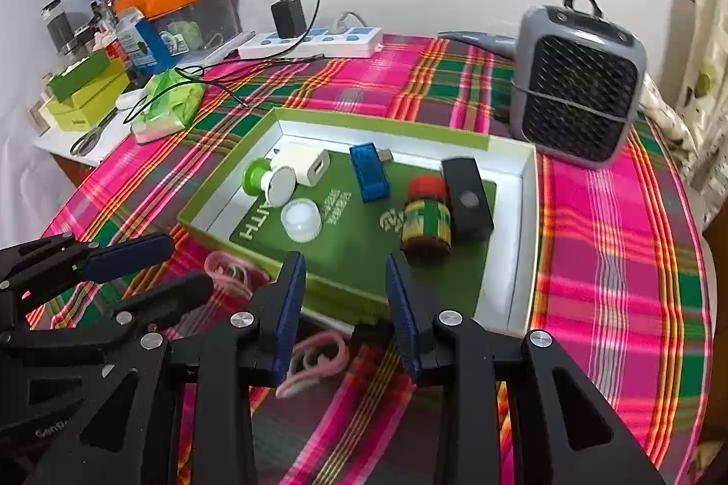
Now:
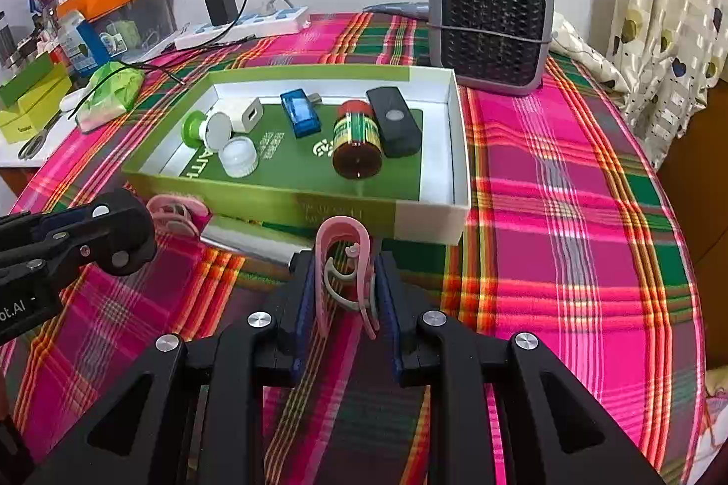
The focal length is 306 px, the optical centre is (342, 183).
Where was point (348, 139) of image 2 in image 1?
[420, 232]
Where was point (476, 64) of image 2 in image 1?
[557, 136]
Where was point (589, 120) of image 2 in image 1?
[656, 201]
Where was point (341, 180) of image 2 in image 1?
[407, 266]
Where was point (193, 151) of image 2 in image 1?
[253, 199]
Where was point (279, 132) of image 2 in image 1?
[345, 192]
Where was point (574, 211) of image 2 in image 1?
[621, 318]
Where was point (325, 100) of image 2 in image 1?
[396, 157]
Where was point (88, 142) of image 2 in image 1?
[143, 156]
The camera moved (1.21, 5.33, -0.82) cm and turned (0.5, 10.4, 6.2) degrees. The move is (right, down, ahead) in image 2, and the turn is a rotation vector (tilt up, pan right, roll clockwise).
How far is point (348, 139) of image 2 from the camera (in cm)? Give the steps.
Same point in image 1: (420, 232)
Lens distortion: small
With the camera's turn undone = (420, 232) rotated by (-0.5, -10.4, -6.2) degrees = (368, 228)
Disparity in y = 228 - 139 = 89 px
Pixels from centre = 228 - 183 = 45 px
Depth = (focal length · move down - pixels from centre · move ahead) / disparity = (306 · 5.33 - 45 · (-0.82)) / 89 = (1630.98 - (-36.9)) / 89 = 1667.88 / 89 = 18.7 cm
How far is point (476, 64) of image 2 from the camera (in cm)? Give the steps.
Same point in image 1: (557, 136)
Lens distortion: too large to triangulate
Depth by eye ≈ 24.5 cm
